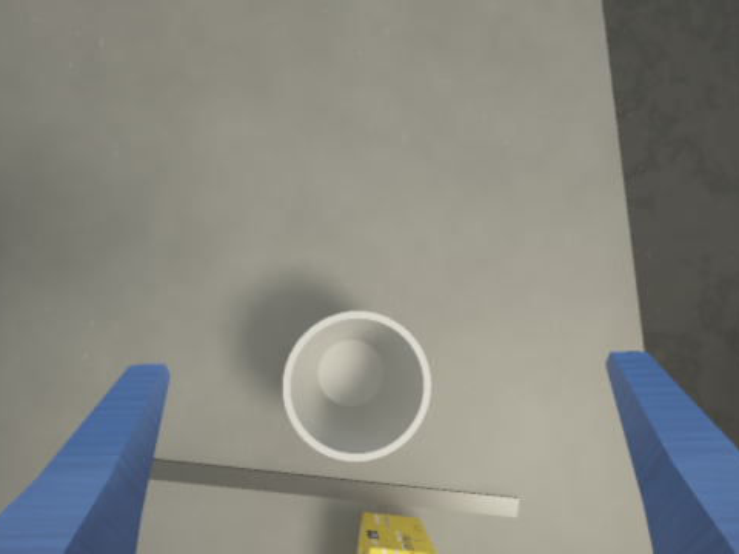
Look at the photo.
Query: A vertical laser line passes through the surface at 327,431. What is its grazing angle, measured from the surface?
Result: 9°
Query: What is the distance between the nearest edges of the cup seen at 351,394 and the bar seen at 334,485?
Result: 2 inches
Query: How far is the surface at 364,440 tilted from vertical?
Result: 7°
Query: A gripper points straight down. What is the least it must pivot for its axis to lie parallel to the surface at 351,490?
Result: 88°
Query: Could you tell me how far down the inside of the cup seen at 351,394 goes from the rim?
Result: 3 inches
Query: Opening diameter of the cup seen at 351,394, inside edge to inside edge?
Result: 3 inches
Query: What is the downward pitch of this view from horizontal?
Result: 83°
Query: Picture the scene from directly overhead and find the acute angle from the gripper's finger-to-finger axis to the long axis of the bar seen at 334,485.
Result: 9°
